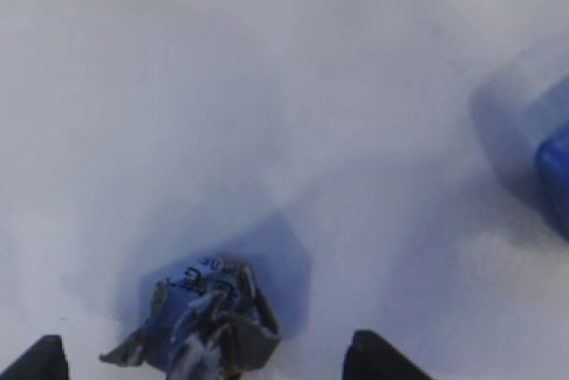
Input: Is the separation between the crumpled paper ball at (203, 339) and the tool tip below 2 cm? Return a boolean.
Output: True
